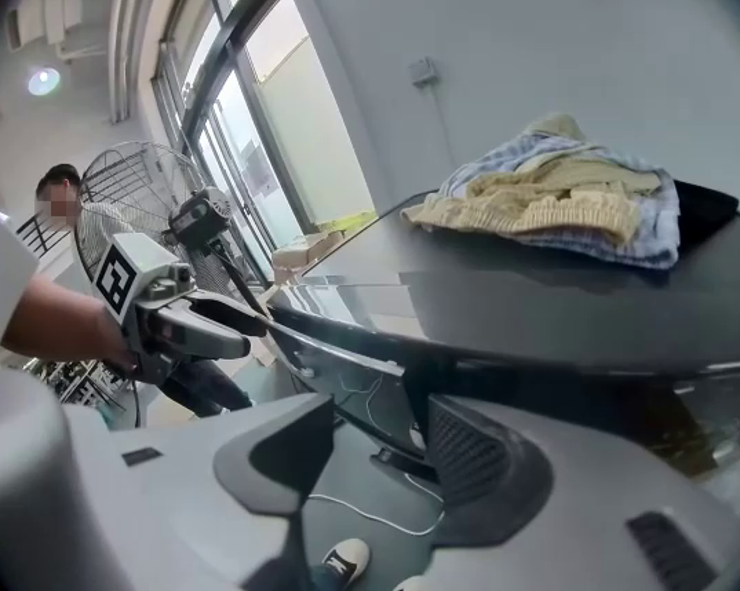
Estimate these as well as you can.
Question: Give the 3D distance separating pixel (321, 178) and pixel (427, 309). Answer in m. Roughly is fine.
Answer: roughly 1.55 meters

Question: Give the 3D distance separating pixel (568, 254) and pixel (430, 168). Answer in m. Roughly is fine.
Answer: roughly 0.74 meters

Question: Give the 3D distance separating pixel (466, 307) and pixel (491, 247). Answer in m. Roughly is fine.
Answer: roughly 0.08 meters

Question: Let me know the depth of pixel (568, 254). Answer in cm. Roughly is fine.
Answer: roughly 10 centimeters

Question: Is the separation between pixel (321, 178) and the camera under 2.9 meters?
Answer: yes

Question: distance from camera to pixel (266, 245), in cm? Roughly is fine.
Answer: roughly 227 centimeters

